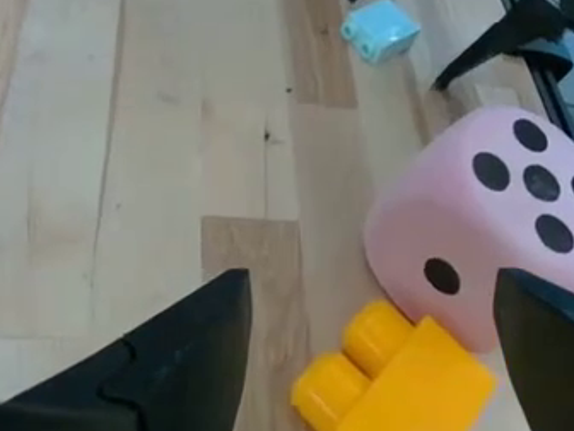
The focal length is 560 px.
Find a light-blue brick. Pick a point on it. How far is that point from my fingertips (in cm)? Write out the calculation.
Where the fingertips would meet: at (383, 295), depth ≈ 11.0 cm
Light-blue brick: at (378, 31), depth ≈ 33.7 cm
Ahead = object depth − fingertip depth = 33.7 − 11.0 = 22.7 cm
Right of the fingertips ≈ 1.8 cm
Down from the fingertips ≈ -12.1 cm
Distance = √(ahead² + right² + down²) = √(22.7² + 1.8² + (-12.1)²) = 25.8 cm
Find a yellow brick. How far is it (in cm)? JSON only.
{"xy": [392, 395], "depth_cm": 20.4}
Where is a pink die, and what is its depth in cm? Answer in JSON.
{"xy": [496, 221], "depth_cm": 20.0}
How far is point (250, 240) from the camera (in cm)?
25.3
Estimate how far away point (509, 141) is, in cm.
22.3
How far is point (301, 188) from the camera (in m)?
0.28
